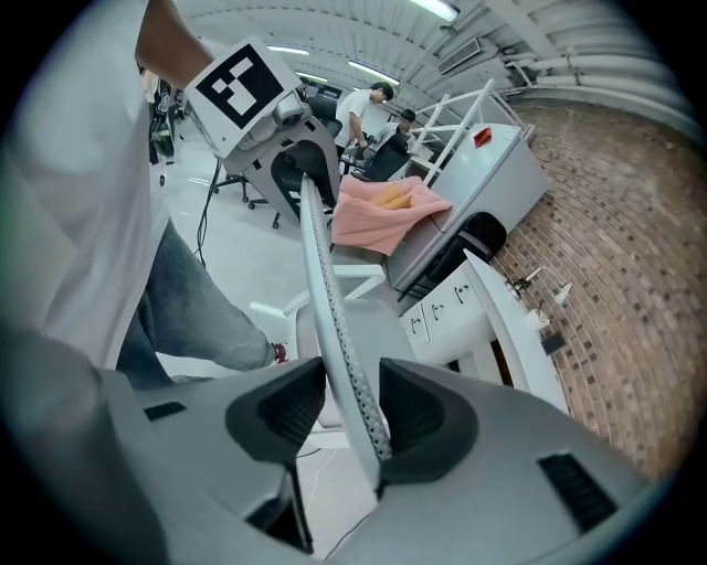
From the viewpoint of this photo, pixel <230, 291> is 88.5 cm away.
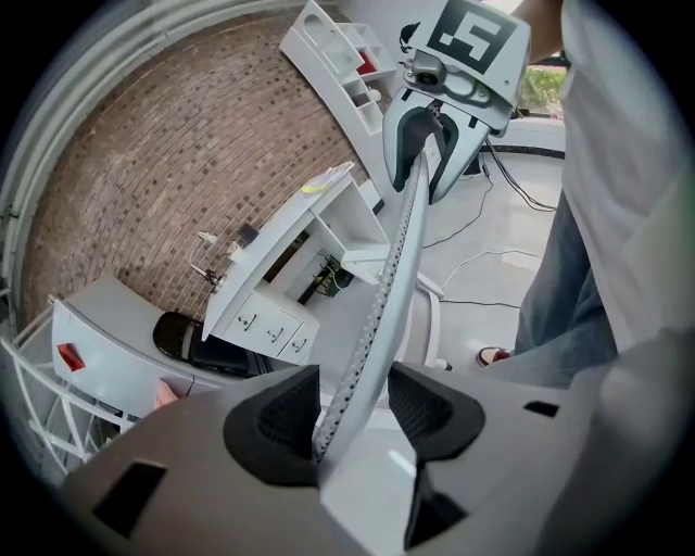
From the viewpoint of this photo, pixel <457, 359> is 67.5 cm away.
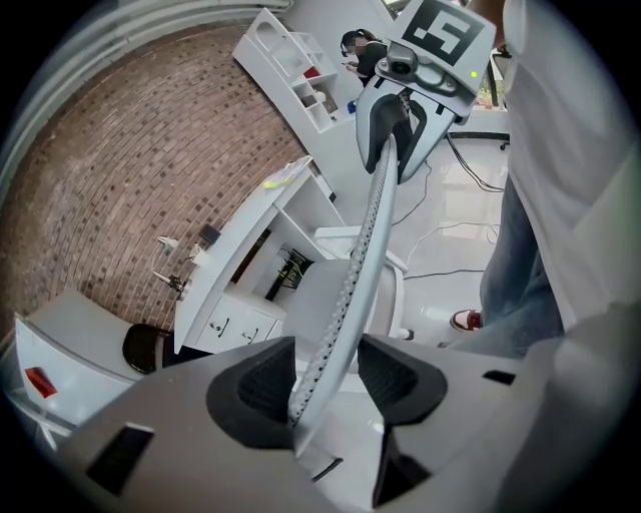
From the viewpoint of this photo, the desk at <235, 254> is 62.1 cm away.
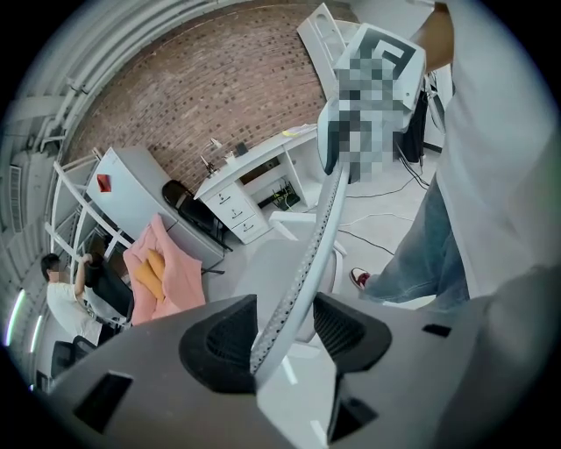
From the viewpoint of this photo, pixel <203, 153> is 124.2 cm away.
